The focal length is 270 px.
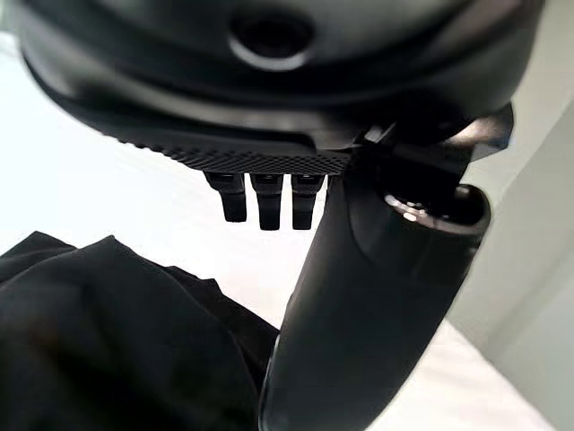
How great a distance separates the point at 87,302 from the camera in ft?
0.60

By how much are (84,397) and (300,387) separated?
0.15 m

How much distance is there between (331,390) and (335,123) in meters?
0.07

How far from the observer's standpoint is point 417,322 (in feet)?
0.21

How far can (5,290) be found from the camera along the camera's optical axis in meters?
0.18

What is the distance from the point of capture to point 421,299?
0.06 metres

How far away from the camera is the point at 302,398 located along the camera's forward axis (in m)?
0.08

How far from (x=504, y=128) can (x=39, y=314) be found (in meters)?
0.25

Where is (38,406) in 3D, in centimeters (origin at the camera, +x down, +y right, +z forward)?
(9.6, -14.0, 14.1)

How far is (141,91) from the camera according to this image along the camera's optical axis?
2.08 inches

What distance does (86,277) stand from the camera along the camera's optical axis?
0.20 m

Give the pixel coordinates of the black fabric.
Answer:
(108, 342)

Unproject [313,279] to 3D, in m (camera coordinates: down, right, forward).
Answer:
(0.014, 0.004, 0.073)

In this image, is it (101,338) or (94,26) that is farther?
(101,338)

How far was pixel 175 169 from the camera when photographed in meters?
0.53

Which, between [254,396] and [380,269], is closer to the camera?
[380,269]

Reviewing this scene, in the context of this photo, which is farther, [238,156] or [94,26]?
[238,156]

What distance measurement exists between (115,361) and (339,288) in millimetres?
175
